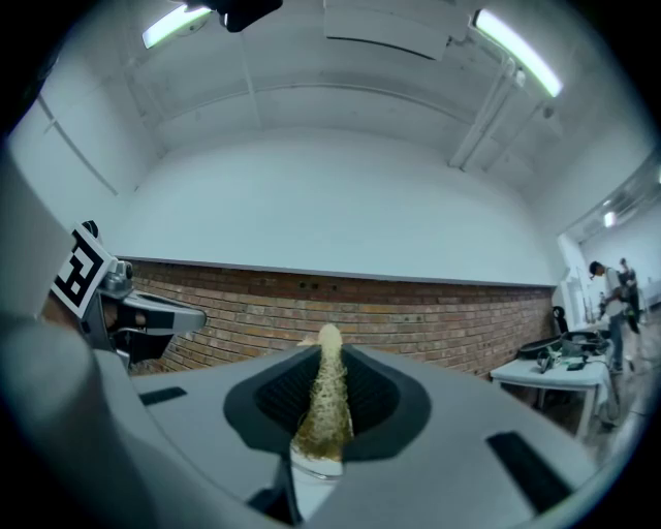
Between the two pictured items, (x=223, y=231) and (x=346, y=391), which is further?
(x=223, y=231)

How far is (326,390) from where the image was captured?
8.8cm

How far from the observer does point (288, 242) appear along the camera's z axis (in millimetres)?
853

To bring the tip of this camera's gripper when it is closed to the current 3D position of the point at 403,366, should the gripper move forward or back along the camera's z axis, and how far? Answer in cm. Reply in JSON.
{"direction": "back", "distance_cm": 3.7}

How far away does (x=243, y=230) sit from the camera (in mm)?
868

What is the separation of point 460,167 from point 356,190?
148.9 cm

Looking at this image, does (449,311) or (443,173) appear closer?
(449,311)

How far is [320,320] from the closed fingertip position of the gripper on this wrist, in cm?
78.2

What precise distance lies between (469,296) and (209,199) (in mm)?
2107

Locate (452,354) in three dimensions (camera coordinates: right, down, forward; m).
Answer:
(0.799, 0.578, 0.795)

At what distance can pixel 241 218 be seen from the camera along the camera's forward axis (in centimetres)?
90.0

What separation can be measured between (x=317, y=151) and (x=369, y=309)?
134.8 cm

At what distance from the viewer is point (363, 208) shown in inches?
38.31

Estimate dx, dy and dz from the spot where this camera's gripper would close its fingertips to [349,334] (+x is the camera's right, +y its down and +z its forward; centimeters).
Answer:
(10.7, 32.1, 72.1)

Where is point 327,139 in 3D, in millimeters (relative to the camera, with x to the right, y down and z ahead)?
(-36, -1235, 1267)

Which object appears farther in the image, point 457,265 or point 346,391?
point 457,265

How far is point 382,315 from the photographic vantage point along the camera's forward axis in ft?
2.874

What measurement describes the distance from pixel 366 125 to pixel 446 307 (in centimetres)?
191.8

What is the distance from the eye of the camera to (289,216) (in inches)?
36.12

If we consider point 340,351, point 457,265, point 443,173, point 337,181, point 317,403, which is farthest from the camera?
point 443,173

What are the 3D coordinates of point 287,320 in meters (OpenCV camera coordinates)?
(-0.247, 0.301, 0.834)

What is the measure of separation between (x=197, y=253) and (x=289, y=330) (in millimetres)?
746

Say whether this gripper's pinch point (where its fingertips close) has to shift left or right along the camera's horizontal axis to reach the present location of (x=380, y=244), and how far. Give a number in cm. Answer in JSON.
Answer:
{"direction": "right", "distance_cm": 29.3}

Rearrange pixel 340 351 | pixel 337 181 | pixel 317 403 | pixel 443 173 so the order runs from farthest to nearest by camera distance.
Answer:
pixel 443 173 → pixel 337 181 → pixel 340 351 → pixel 317 403

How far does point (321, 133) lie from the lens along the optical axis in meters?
1.313

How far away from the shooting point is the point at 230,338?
2.519 ft

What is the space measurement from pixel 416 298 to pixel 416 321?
0.152 metres
